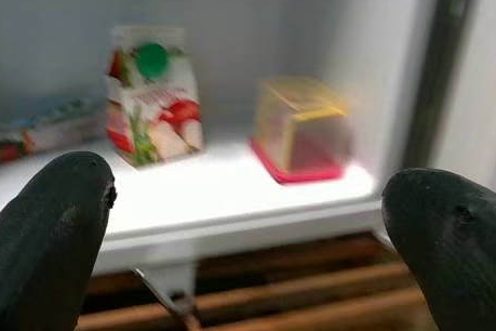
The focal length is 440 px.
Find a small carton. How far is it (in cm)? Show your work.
Pixel: (155, 114)
Opposite edges: (145, 26), (156, 161)
Size in the image = sqrt((156 - 145)^2 + (161 - 26)^2) = 135 px
Physical size: about 11.8 cm
Distance = focal length * physical size / size in the image = 440 * 11.8 / 135 = 38.5 cm
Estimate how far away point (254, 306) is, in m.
0.304
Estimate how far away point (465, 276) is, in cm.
7.1
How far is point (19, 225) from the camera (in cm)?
6.6
